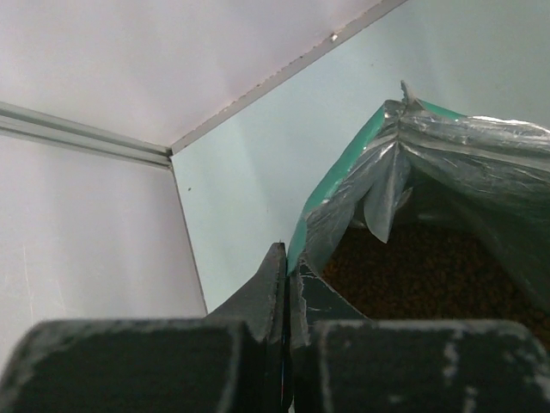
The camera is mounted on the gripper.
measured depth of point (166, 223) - 668 mm.
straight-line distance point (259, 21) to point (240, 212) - 275 mm.
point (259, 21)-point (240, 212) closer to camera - Point (259, 21).
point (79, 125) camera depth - 572 mm.
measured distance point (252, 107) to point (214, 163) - 113 mm.
